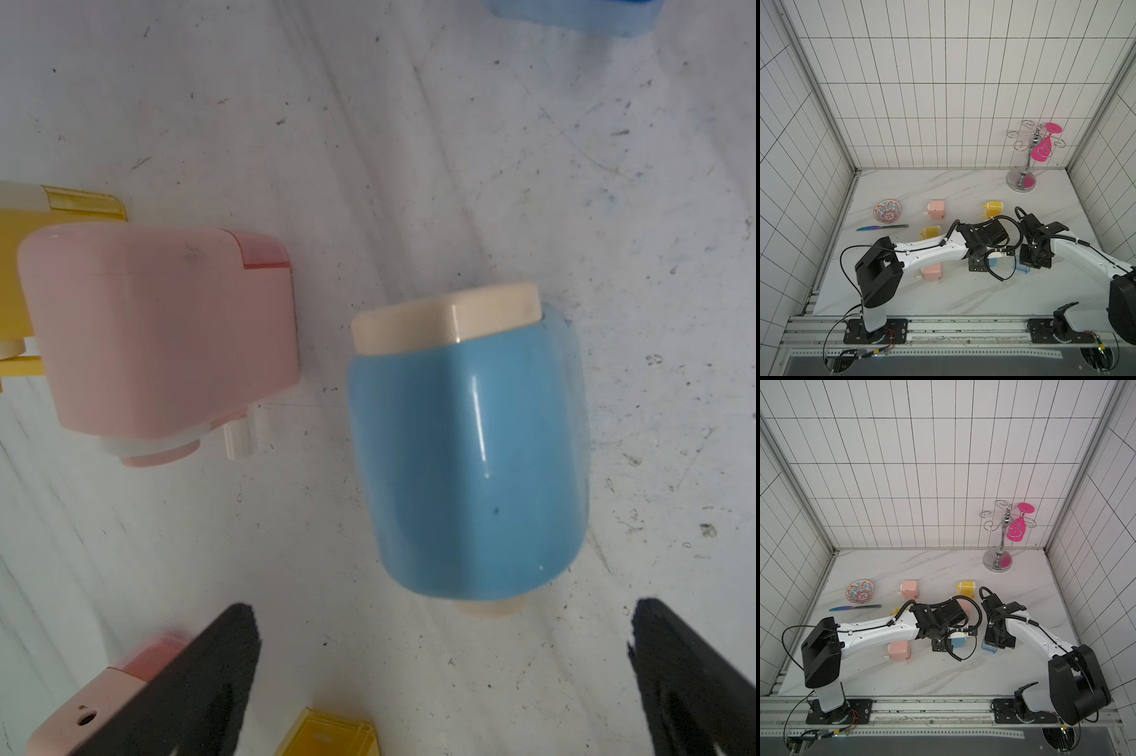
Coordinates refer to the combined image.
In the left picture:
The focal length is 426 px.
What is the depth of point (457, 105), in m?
0.148
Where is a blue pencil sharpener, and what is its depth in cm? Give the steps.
Location: (462, 449)
Endpoints: (440, 295), (502, 599)
Size in the image = sqrt((502 - 440)^2 + (599 - 295)^2) = 310 px
Physical size ≈ 6.3 cm
Depth = focal length * physical size / size in the image = 426 * 6.3 / 310 = 8.7 cm
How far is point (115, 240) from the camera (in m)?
0.122
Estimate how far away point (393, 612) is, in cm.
21.0
